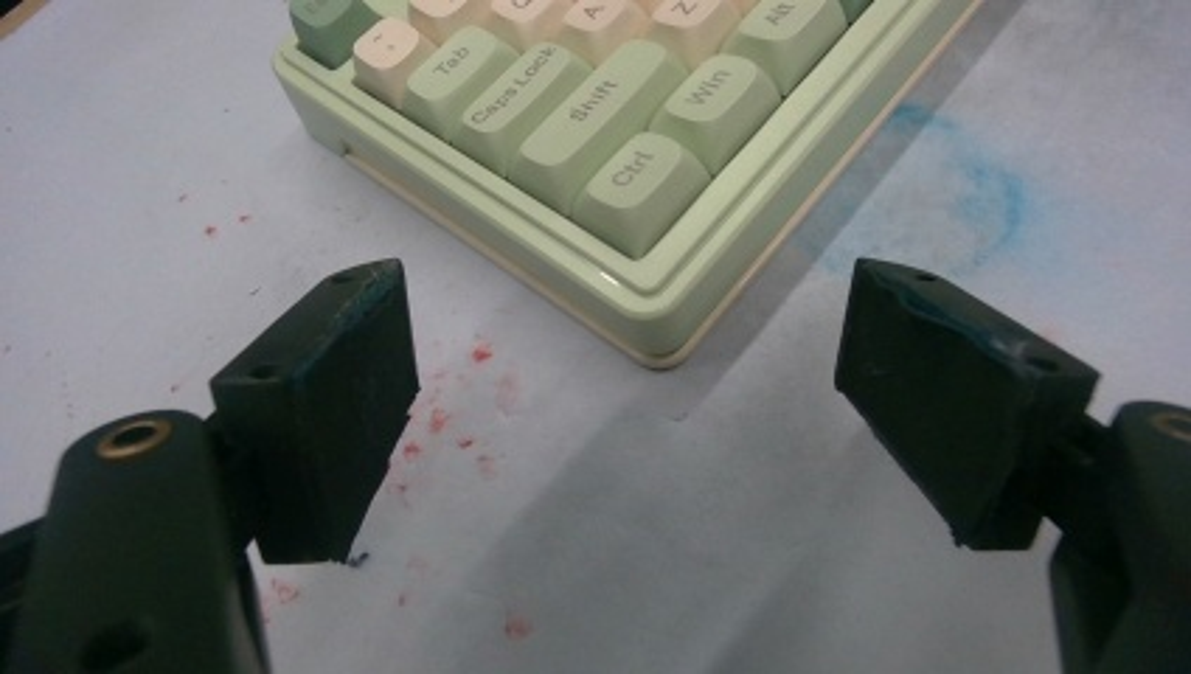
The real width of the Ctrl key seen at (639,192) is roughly 2.2cm.
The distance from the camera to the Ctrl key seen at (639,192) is 11.1cm.
